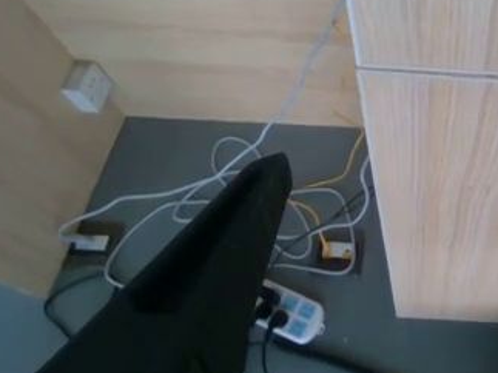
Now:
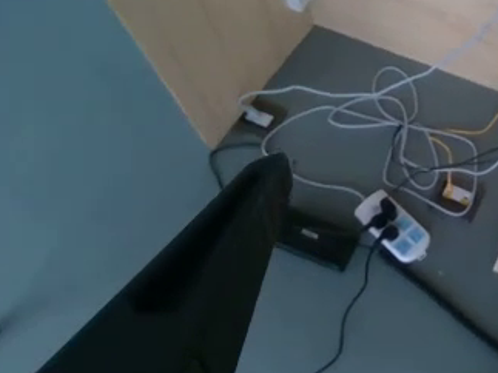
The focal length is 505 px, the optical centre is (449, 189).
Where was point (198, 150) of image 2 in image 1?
[28, 305]
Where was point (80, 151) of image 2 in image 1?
out of view
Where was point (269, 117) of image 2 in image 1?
[103, 239]
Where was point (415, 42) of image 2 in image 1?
[242, 105]
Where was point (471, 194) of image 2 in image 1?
[351, 246]
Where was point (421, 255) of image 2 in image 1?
[320, 328]
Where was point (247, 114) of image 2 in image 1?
[76, 244]
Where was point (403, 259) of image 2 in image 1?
[301, 341]
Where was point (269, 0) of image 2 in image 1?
[52, 114]
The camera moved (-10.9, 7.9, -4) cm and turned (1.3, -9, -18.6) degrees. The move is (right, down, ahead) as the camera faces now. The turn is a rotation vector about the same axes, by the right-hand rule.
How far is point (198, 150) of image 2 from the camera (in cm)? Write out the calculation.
In image 1: (28, 305)
Lens distortion: small
Corrected for the turn = (28, 305) rotated by (-1.3, 9, 18.6) degrees = (132, 190)
Parallax in x = 132 − 198 = -66 px
Pixels from centre = 132 − 449 = -317 px
Depth = (focal length × move right − pixels from centre × move ahead) ÷ parallax = (505 × (-10.9) − (-317) × (-4)) ÷ (-66) = (-5504.5 − 1268) ÷ (-66) = -6772.5 ÷ (-66) = 102.6 cm
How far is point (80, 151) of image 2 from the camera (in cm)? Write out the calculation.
In image 1: out of view, so can't triangulate
Depth by eye ≈ 100.4 cm
